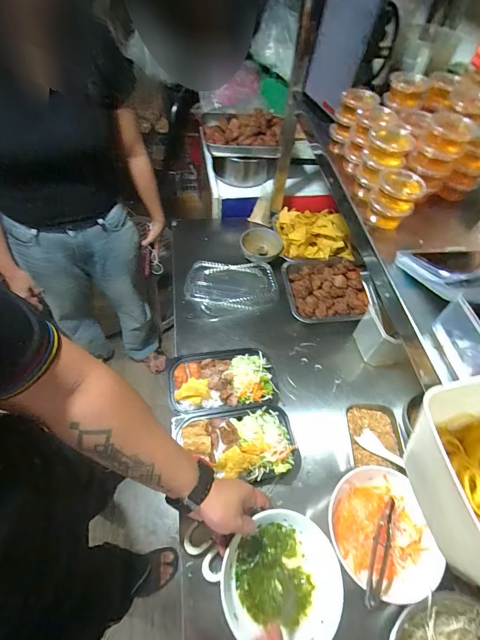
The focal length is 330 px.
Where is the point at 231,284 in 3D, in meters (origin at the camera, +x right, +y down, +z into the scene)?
(-0.022, -0.091, 0.846)

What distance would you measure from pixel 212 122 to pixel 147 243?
0.417 metres

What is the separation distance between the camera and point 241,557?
0.520 m

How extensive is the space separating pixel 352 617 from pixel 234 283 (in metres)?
0.724

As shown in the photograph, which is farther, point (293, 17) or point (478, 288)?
point (293, 17)

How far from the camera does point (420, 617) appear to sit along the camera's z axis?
48.9 centimetres

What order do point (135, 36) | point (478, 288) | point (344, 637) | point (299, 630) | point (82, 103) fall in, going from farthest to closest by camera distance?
point (135, 36) > point (82, 103) > point (344, 637) > point (299, 630) > point (478, 288)

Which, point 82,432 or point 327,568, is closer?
point 82,432

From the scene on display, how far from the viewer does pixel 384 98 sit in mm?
507

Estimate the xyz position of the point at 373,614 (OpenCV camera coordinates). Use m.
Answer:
(0.243, 0.536, 0.598)

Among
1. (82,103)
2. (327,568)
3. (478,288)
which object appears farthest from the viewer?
(82,103)

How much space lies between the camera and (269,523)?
1.772 feet

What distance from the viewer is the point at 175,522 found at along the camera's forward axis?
1261mm

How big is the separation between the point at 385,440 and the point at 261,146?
2.538ft

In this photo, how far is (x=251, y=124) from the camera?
36.78 inches

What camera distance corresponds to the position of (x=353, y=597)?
62.2cm

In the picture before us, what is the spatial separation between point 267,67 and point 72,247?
0.821 metres

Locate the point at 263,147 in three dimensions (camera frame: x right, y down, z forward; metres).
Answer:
(0.061, -0.459, 0.875)

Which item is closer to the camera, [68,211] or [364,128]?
[364,128]

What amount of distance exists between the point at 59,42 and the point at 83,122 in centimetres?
17.9

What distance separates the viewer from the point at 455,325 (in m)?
0.350

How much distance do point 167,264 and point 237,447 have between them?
3.315ft

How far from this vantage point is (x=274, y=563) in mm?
521
